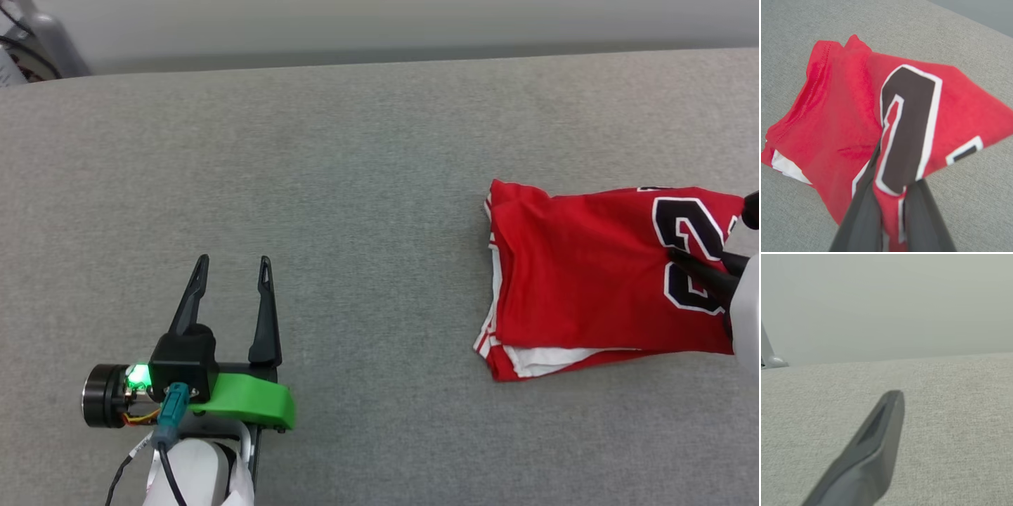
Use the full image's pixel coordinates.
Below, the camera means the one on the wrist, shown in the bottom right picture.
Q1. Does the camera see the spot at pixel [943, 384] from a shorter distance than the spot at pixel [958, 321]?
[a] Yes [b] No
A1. a

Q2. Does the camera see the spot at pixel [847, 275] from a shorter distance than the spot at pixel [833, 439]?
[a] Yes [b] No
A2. b

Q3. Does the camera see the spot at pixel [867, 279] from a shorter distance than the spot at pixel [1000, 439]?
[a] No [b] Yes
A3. a

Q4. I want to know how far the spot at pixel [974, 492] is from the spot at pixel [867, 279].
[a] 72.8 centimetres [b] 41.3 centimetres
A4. b

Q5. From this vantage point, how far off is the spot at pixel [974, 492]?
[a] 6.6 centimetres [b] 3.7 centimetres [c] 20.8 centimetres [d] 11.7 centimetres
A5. c

